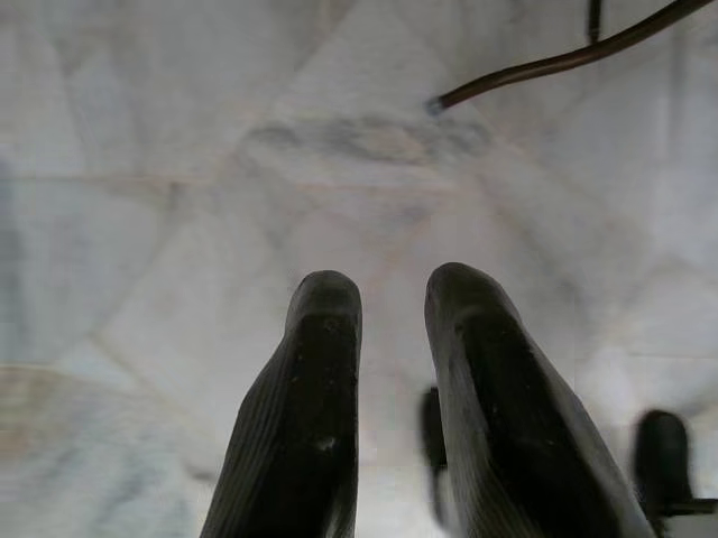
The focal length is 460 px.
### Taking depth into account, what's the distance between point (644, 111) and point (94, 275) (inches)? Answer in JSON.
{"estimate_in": 38.4}

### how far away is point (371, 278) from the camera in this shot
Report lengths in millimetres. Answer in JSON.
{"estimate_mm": 680}

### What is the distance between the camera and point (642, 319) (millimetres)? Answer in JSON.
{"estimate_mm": 647}

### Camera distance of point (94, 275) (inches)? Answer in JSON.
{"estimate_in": 30.6}

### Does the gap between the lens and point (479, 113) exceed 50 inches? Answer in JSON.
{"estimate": false}

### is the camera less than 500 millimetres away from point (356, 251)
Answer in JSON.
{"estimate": false}

